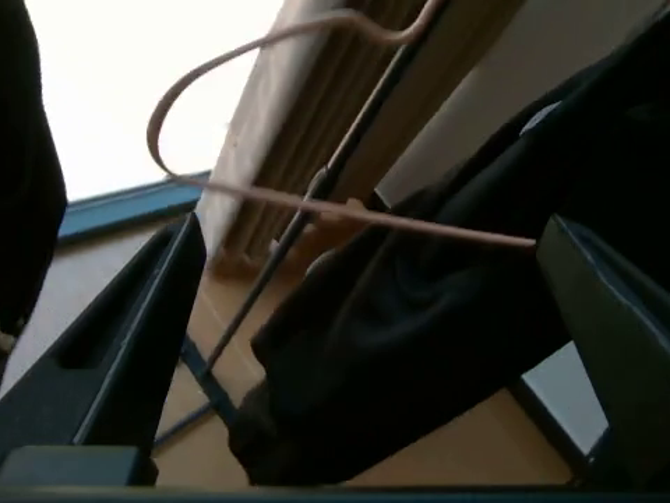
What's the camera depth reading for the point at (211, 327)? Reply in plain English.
Approximately 4.3 feet.

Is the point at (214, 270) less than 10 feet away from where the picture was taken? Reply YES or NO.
YES

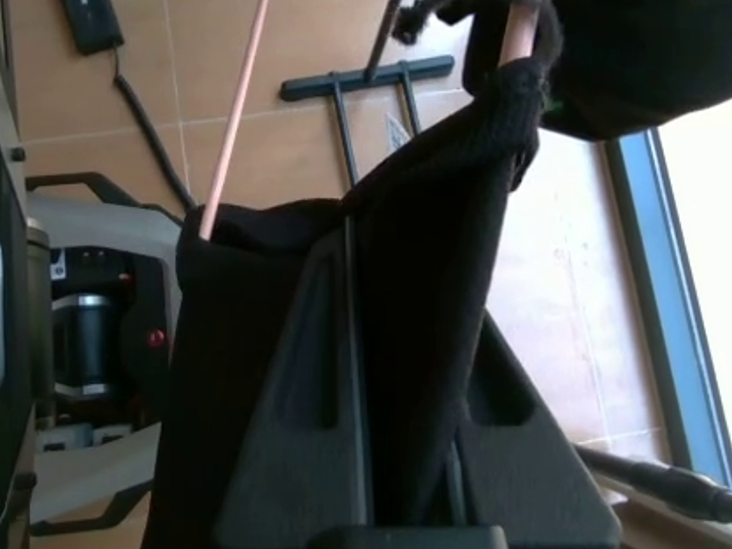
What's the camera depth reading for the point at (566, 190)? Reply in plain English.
Approximately 4.1 feet.

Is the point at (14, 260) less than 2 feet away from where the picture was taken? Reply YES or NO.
YES

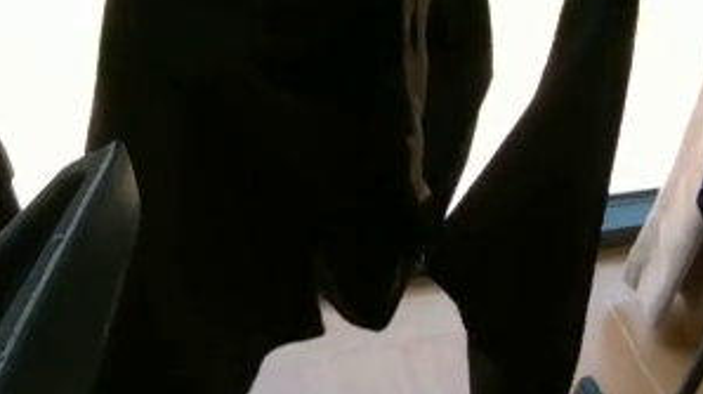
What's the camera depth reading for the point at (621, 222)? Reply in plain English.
Approximately 5.2 feet.

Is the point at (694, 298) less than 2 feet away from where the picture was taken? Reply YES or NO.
NO

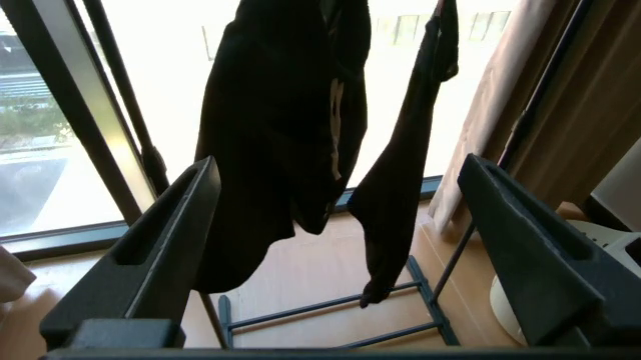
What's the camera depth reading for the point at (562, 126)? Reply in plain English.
Approximately 3.4 feet.

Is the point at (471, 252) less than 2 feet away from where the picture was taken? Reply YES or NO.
NO

